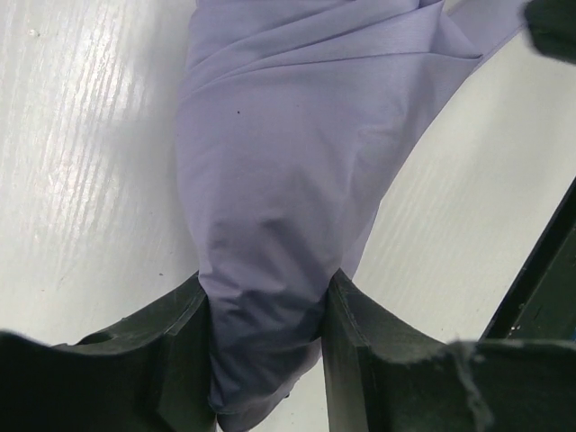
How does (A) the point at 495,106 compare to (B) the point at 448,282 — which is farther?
(B) the point at 448,282

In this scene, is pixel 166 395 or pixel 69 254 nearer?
pixel 166 395

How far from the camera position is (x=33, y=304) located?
168 millimetres

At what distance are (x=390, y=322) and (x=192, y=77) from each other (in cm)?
8.7

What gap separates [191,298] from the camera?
10.0 centimetres

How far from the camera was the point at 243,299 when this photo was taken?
10.4 cm

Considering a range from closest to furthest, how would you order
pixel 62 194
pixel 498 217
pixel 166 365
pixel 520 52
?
pixel 166 365
pixel 62 194
pixel 520 52
pixel 498 217

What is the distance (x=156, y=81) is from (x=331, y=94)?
0.08m

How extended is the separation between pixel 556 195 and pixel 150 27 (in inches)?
9.25

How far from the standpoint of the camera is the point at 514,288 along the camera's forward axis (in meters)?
0.25

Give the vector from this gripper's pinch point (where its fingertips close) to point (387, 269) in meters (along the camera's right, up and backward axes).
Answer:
(0.059, -0.011, -0.065)

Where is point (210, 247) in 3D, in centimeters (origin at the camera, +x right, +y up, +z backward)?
(-2.1, -0.9, -10.4)

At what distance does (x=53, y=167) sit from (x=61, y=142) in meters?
0.01

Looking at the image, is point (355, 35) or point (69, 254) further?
point (69, 254)

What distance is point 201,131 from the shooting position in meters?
0.11

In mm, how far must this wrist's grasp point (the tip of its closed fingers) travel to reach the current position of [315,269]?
38

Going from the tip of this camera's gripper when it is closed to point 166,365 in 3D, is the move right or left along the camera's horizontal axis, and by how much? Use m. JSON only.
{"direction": "left", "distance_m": 0.017}

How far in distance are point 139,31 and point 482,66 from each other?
15.5cm

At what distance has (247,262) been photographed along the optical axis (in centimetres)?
10.5

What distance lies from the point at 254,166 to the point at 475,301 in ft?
0.65

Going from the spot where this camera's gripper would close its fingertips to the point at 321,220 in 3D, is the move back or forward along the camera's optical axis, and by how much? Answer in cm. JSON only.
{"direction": "back", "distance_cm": 3.9}

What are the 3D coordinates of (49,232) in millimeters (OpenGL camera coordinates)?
(-98, -7, -160)

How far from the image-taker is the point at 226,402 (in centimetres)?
10.8

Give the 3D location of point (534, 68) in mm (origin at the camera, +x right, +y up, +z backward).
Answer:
(124, 74, -195)

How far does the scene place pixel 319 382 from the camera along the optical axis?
0.23 m

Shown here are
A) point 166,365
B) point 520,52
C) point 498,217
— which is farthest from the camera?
point 498,217

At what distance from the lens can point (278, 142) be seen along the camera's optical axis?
0.10 meters
